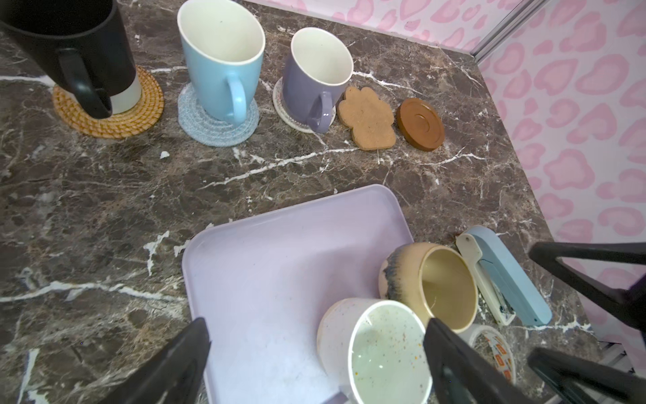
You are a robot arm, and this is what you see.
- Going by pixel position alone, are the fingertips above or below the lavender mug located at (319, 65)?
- The fingertips appear below the lavender mug located at (319, 65) in the picture.
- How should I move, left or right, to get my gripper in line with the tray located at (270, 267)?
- Relative to my fingers, the tray located at (270, 267) is on my left.
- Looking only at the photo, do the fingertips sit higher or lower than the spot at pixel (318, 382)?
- In the photo, the fingertips appear higher than the spot at pixel (318, 382).
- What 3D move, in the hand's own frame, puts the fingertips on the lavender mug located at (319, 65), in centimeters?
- In the gripper frame, the offset from the fingertips to the lavender mug located at (319, 65) is 1.3 cm right, 10.7 cm up and 32.9 cm forward.
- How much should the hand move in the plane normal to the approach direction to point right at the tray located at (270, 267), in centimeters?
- In the gripper frame, pointing the fingers straight at the tray located at (270, 267) calls for a shift of 5.2 cm left and 10.4 cm down.
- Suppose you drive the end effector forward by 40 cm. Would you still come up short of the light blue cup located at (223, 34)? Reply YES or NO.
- NO
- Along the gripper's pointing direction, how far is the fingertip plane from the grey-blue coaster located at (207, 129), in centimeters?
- In the gripper's forward direction, the gap from the tips to the grey-blue coaster located at (207, 129) measures 24.9 cm.
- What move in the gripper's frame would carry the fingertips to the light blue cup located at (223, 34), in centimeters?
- The fingertips will meet the light blue cup located at (223, 34) after a gripper-frame move of 10.2 cm left, 13.2 cm up and 25.7 cm forward.
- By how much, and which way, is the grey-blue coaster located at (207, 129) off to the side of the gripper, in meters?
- Lining my fingers up with the grey-blue coaster located at (207, 129) takes a sideways move of 0.139 m left.
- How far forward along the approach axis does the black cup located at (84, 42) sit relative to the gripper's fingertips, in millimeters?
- Along where the gripper points, the separation between its tips and the black cup located at (84, 42) is 162 mm.
